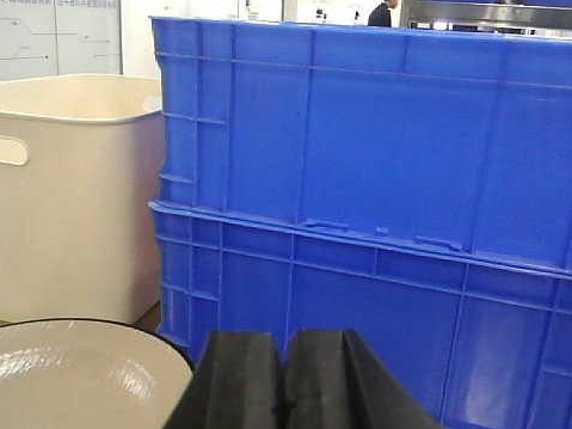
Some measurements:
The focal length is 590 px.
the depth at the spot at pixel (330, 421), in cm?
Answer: Around 8.8 cm
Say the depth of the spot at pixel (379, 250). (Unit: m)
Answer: Around 0.470 m
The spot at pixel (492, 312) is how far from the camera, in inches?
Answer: Around 18.1 in
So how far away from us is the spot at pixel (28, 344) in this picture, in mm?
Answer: Around 478 mm
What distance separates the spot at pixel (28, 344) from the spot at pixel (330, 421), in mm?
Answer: Around 452 mm
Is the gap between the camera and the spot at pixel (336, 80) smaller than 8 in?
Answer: No
